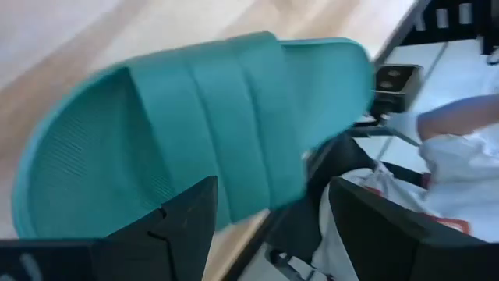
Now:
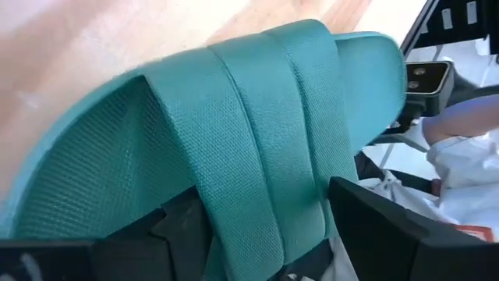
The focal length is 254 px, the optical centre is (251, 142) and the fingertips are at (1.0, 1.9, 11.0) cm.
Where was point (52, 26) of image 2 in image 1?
[99, 30]
